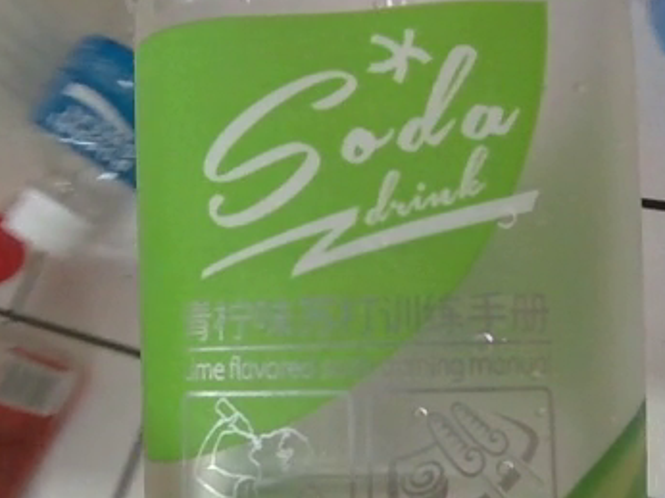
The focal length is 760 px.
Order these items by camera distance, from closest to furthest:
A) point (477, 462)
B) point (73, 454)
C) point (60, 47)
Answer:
point (477, 462)
point (73, 454)
point (60, 47)

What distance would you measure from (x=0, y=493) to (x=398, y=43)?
296 mm

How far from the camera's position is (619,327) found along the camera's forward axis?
0.066m

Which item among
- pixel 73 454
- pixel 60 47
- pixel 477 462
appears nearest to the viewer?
pixel 477 462

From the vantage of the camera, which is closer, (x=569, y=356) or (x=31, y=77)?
(x=569, y=356)

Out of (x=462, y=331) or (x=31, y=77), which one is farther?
(x=31, y=77)

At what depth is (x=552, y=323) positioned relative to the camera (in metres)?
0.064

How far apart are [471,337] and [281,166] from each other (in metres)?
0.022

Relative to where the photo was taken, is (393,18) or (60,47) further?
(60,47)

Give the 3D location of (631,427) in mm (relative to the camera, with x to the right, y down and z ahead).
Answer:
(27, 16, 66)

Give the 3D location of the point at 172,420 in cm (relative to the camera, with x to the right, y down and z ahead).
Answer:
(-1.4, 1.5, 6.7)

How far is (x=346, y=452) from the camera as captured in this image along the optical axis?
0.206ft

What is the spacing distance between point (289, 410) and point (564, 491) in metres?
0.024

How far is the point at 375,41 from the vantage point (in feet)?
0.219

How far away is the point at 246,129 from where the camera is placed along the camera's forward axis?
2.67 inches

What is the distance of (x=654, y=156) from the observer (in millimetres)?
267

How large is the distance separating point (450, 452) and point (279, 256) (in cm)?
2.2

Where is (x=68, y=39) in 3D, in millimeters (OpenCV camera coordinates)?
(-118, -94, 349)

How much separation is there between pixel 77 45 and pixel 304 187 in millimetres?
321

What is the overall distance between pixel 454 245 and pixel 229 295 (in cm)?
2.0

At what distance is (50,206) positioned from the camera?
1.054 ft

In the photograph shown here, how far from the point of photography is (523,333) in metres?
0.063

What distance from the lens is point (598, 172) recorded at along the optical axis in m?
0.067
